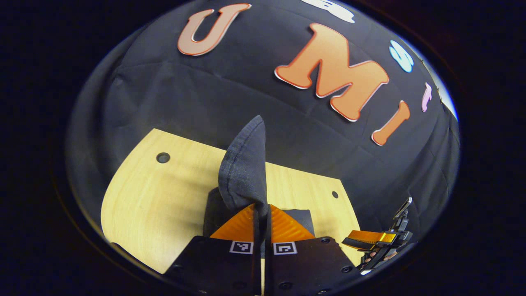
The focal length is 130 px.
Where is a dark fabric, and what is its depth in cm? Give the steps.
Position in the image: (241, 179)
Edge pixels: (219, 167), (265, 165)
Span in pixels = √((265 - 219)² + (167 - 165)²) = 46 px
True span ≈ 5.0 cm
Distance from the camera = focal length × true span / span in pixels = 130 × 5.0 / 46 = 14.1 cm
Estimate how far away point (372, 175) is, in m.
0.678
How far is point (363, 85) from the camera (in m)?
0.305
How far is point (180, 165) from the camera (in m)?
0.390
